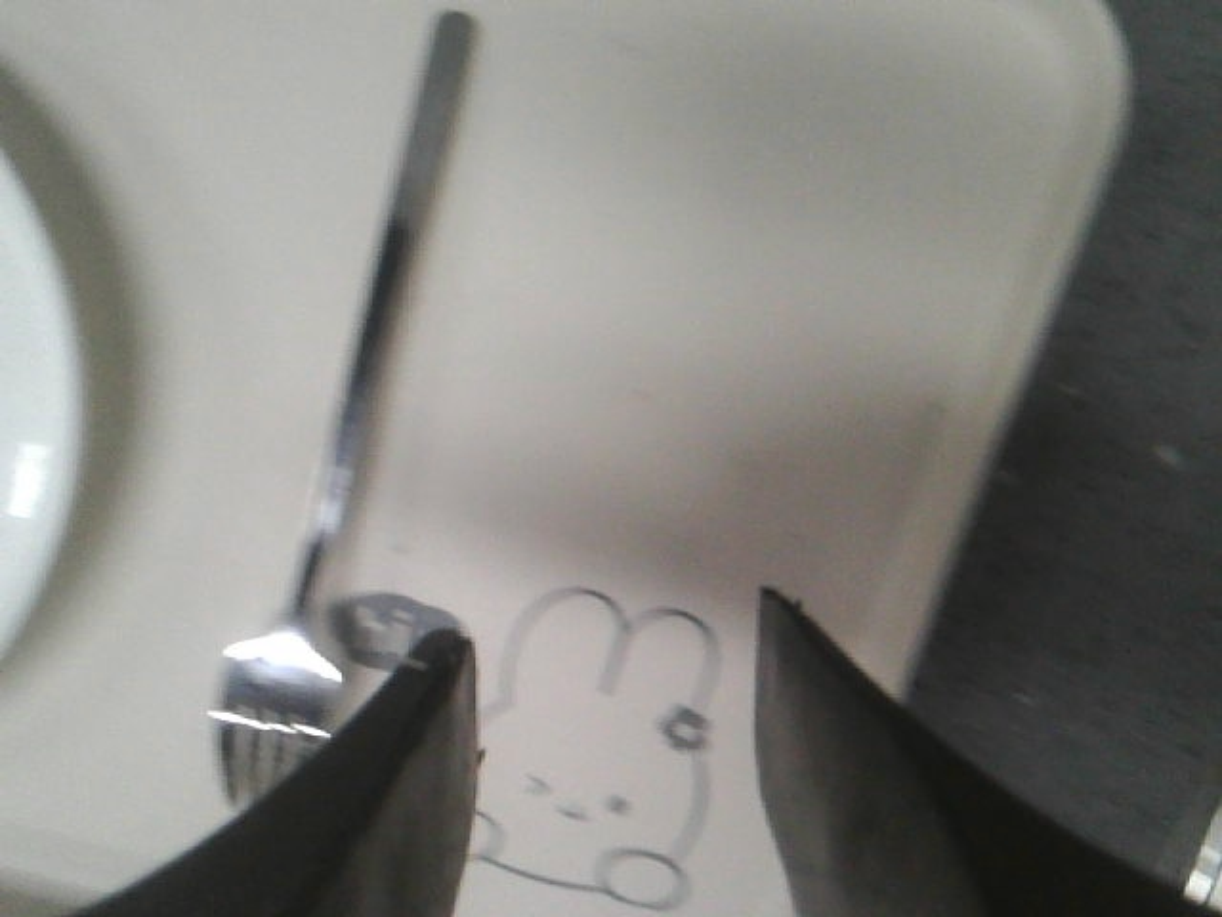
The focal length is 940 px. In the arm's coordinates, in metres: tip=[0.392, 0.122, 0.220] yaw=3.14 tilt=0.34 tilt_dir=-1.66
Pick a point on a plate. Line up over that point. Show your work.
Plate: pixel (41, 371)
Spot straight below the gripper: (613, 569)
Error right in the image ≈ -0.116 m
Error up in the image ≈ 0.048 m
Image right, in the arm's axes = (cos(yaw), sin(yaw)) = (cos(3.14), sin(3.14)) = (-1.000, 0.002)
Image up, in the arm's axes = (-sin(yaw), cos(yaw)) = (-0.002, -1.000)
Move = error right * image right + error up * image up = -0.116 * (-1.000, 0.002) + 0.048 * (-0.002, -1.000) = (0.116, -0.048) m
Target = tip + move = (0.392, 0.122) + (0.116, -0.048) = (0.508, 0.074) m
Distance to move = sqrt(0.116^2 + (-0.048)^2) = 0.126 m
Lined up already (within 0.02 m)? 0.126 >= 0.02, so no
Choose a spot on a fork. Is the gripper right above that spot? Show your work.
Fork: pixel (281, 692)
Spot straight below the gripper: (613, 569)
Error right in the image ≈ -0.074 m
Error up in the image ≈ -0.024 m
Image right, in the arm's axes = (cos(yaw), sin(yaw)) = (cos(3.14), sin(3.14)) = (-1.000, 0.002)
Image up, in the arm's axes = (-sin(yaw), cos(yaw)) = (-0.002, -1.000)
Move = error right * image right + error up * image up = -0.074 * (-1.000, 0.002) + (-0.024) * (-0.002, -1.000) = (0.074, 0.024) m
Target = tip + move = (0.392, 0.122) + (0.074, 0.024) = (0.466, 0.146) m
Distance to move = sqrt(0.074^2 + 0.024^2) = 0.078 m
Lined up (within 0.02 m)? 0.078 >= 0.02, so no
